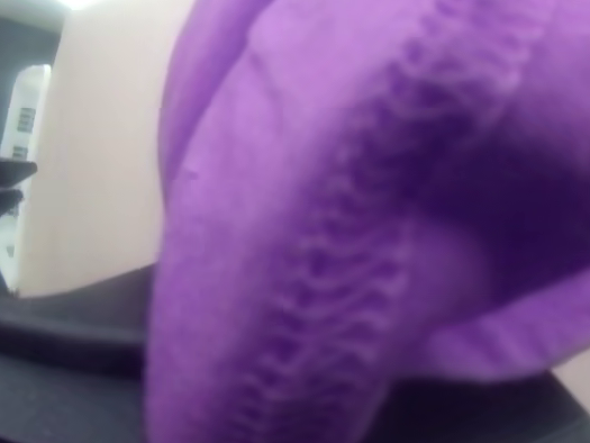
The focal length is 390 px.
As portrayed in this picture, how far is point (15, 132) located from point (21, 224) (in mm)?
399

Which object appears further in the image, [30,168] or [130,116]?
[130,116]

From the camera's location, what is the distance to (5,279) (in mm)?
821

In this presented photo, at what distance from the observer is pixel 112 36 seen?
499mm

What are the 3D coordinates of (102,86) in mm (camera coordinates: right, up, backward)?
(-288, 197, -502)

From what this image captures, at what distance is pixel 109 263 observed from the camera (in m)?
0.47

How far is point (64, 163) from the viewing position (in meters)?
0.57

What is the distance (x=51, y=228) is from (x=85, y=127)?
0.700ft

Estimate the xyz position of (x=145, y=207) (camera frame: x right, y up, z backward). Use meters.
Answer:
(-0.169, 0.013, -0.417)

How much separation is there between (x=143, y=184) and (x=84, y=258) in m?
0.19

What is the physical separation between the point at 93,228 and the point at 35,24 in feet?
4.56

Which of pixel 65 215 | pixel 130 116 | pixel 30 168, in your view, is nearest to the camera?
pixel 30 168

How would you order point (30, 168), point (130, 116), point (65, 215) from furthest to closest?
point (65, 215) → point (130, 116) → point (30, 168)

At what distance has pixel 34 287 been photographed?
662 mm

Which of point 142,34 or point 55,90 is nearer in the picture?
point 142,34

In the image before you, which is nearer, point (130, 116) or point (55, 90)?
point (130, 116)

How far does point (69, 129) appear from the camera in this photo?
0.57 meters

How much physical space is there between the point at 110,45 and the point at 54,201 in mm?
299

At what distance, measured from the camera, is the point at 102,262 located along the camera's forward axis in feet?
1.55

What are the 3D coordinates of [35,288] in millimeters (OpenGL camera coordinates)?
(-519, -162, -656)

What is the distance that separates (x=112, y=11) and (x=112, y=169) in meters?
0.28

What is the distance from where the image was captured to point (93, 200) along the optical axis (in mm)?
495

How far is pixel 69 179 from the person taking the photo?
21.80 inches
